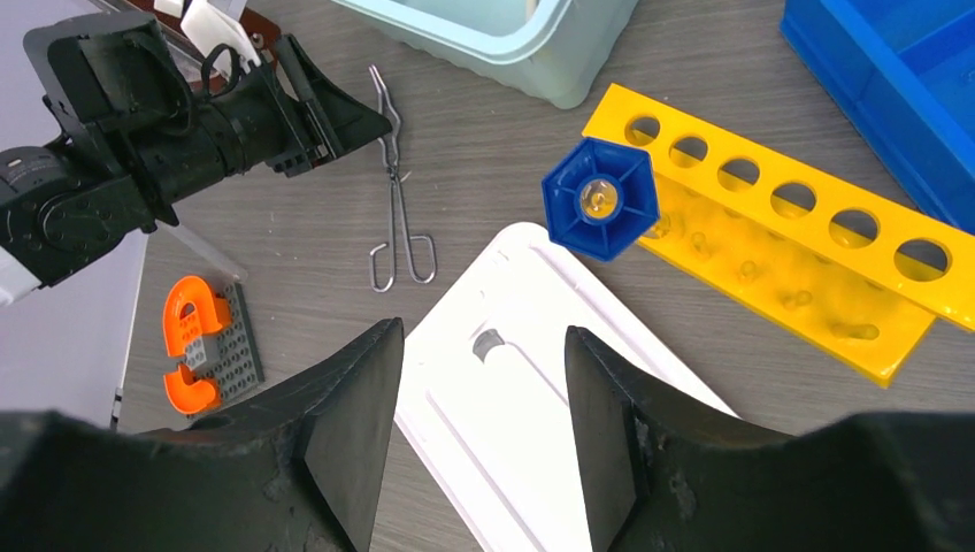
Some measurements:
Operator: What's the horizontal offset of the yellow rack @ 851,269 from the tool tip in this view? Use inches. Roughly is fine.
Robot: 7 inches to the right to line up with the yellow rack @ 851,269.
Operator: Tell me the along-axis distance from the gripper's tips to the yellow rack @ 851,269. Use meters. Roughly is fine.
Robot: Around 0.08 meters to go.
